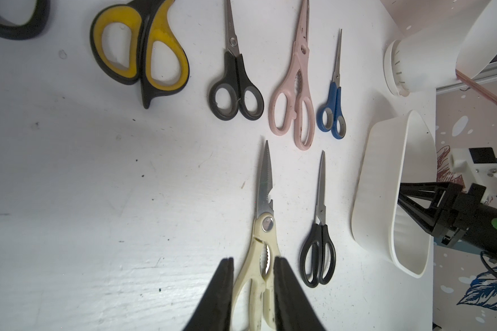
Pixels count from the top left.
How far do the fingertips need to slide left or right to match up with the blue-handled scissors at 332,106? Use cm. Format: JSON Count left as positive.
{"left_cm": -11.7}

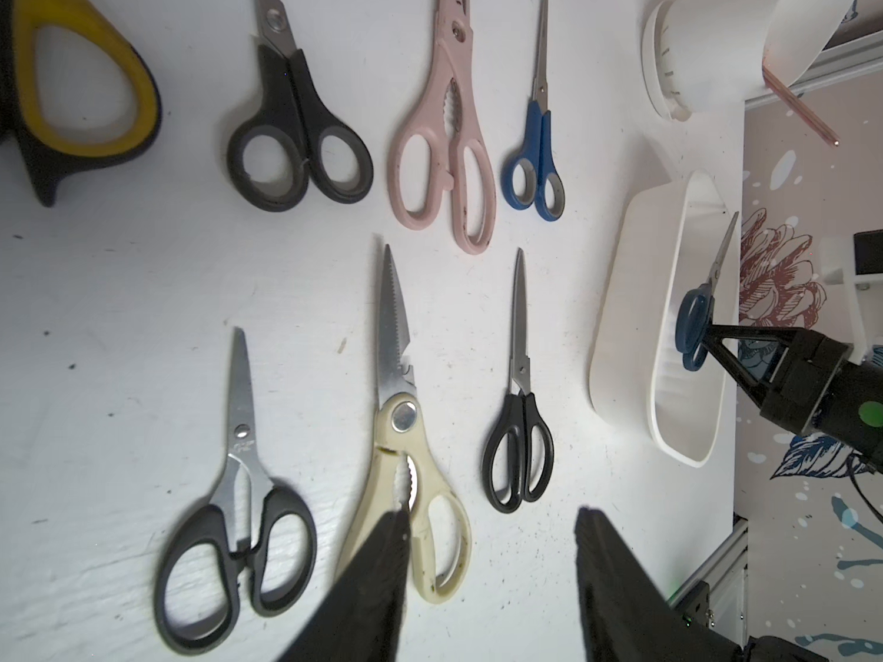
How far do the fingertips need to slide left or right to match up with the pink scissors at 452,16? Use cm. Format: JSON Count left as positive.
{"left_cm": 2.5}

